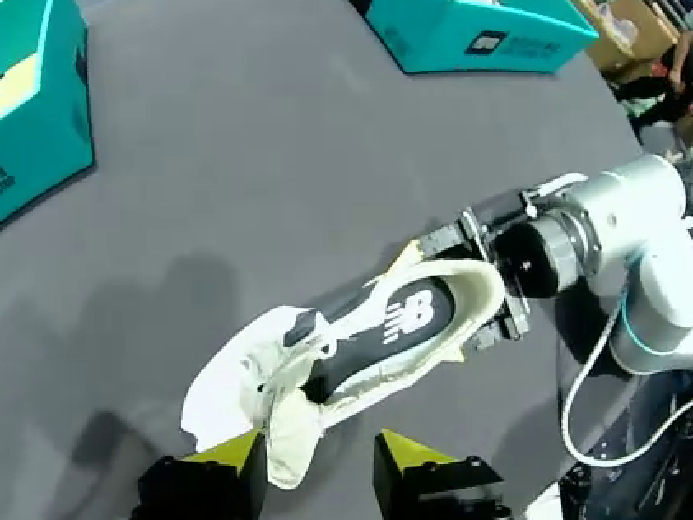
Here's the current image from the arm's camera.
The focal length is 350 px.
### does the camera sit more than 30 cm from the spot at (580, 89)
yes

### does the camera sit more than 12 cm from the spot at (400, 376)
yes

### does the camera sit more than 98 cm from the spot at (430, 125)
no

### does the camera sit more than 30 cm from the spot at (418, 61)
yes

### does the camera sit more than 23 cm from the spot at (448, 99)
yes

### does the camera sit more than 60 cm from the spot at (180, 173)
no

